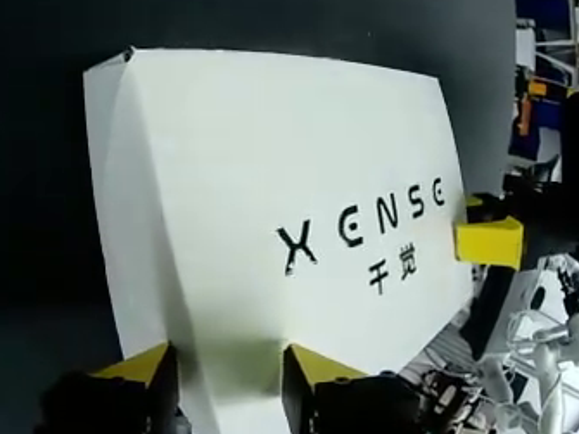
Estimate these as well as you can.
Camera-to-spot at pixel (358, 134) range? [inches] -> About 5.6 inches.
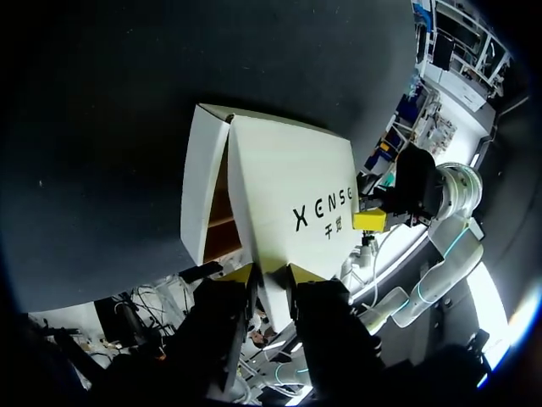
Camera-to-spot at pixel (200, 231) range? [inches] -> About 4.9 inches.
